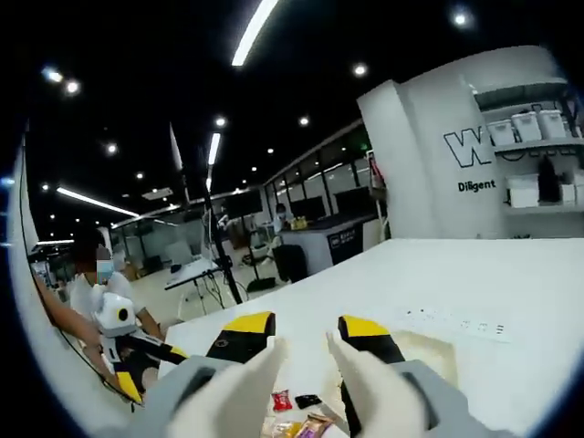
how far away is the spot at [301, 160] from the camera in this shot Roughly 4.79 meters.
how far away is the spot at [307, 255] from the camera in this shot Roughly 2.61 meters.
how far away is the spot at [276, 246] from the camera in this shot Roughly 2.91 meters.
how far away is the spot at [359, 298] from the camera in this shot Roughly 0.52 meters.
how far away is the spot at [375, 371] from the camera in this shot Roughly 0.05 meters.
